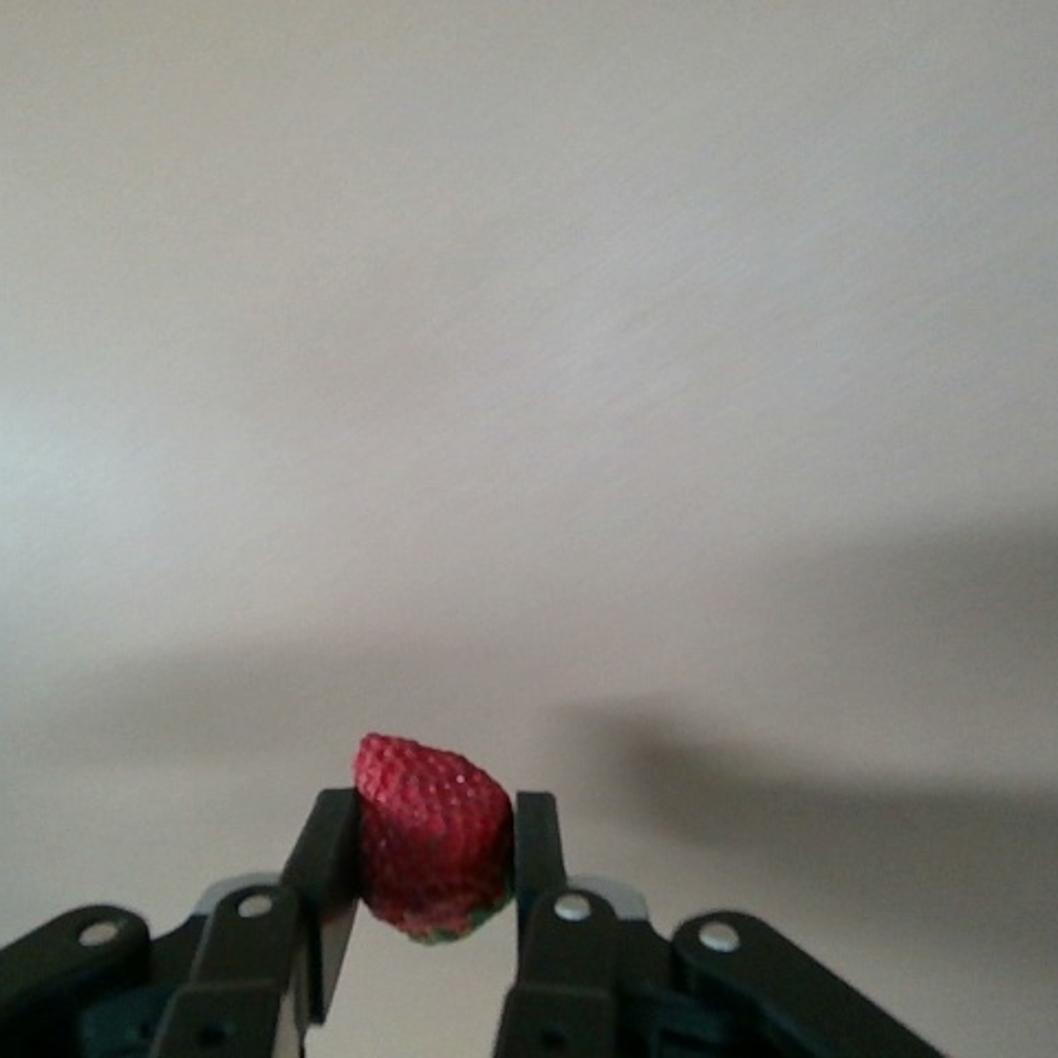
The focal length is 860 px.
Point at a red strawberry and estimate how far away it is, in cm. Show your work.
Position in the image: (435, 816)
Endpoints: (434, 750), (434, 942)
Size in the image = 942 - 750 = 192 px
Actual size ≈ 3.3 cm
Distance from the camera = focal length · actual size / size in the image = 860 · 3.3 / 192 = 14.8 cm
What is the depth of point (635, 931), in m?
0.119
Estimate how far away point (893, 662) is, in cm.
18.2
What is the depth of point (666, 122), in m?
0.191
